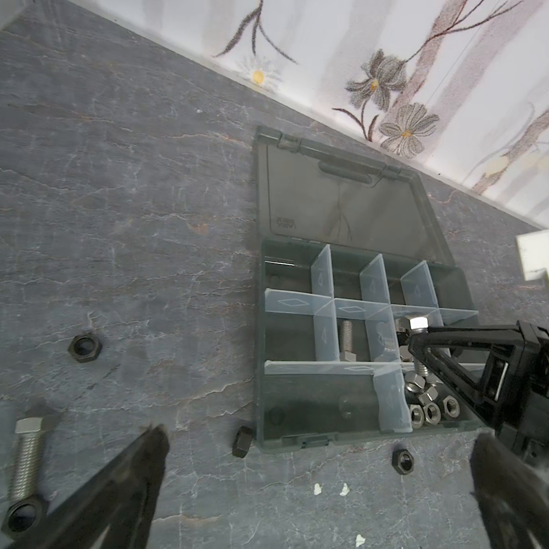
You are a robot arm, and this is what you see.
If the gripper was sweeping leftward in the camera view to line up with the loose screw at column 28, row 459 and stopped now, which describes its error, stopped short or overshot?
Stopped short
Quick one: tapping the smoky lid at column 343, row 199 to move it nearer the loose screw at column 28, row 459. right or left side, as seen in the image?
Right
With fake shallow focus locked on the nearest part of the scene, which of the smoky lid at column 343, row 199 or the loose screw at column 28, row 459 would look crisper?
The loose screw
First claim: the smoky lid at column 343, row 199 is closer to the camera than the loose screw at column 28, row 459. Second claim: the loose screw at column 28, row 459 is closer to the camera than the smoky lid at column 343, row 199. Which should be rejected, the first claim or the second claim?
The first claim
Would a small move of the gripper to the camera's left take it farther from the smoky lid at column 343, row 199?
Yes
